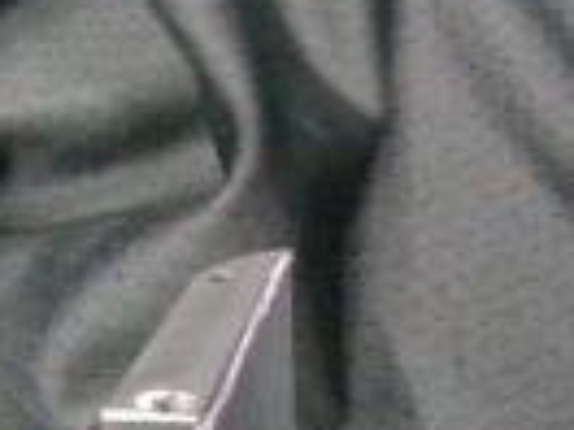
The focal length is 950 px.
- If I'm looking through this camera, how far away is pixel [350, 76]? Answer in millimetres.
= 140
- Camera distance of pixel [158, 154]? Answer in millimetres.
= 143
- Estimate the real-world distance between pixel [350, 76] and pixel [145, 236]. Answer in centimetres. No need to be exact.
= 4
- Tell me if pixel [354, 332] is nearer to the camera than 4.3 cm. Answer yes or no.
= no
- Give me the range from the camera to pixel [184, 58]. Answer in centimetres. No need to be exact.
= 13
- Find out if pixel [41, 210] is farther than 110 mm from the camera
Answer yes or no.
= yes
